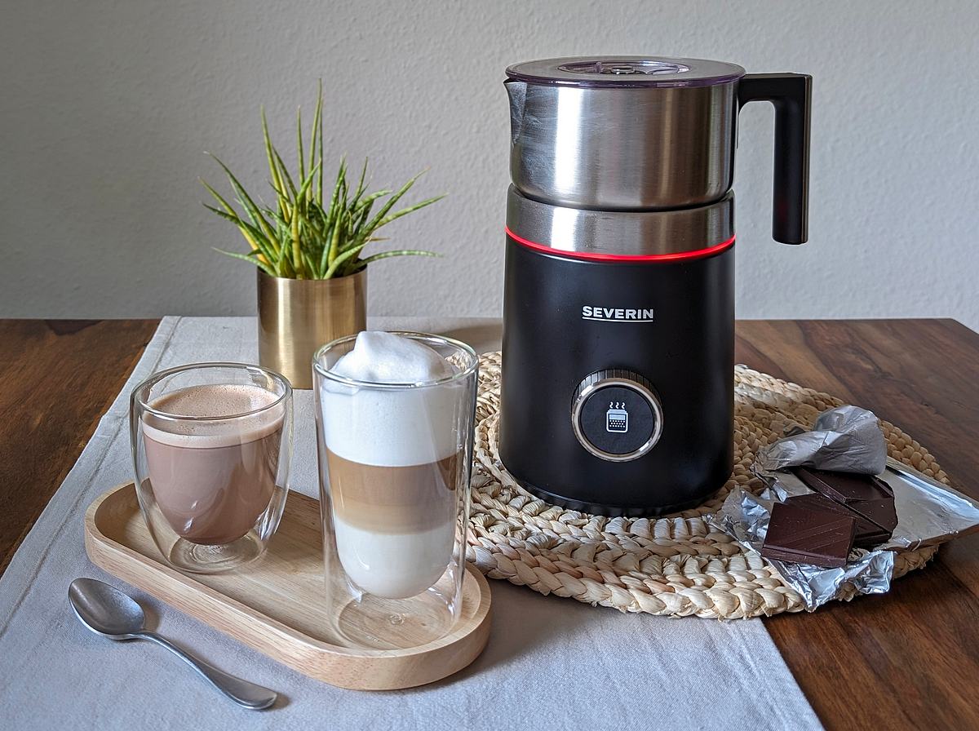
How long is the metal spoon (inches)?
Answer: Approx. 4.9 in.
What depth does the camera see the metal spoon at (inches)?
Answer: Approx. 32.9 in.
Can you tell me whether the latte macchiato glass near (396, 485) or the frother lid is the bigger object?
Answer: The latte macchiato glass.
narrower than 12 in, the matte black plastic housing near (625, 346)? (Y/N)
Answer: Y.
I'm curious how wide the latte macchiato glass near (396, 485) is. Answer in inches.
Answer: Approx. 2.9 in.
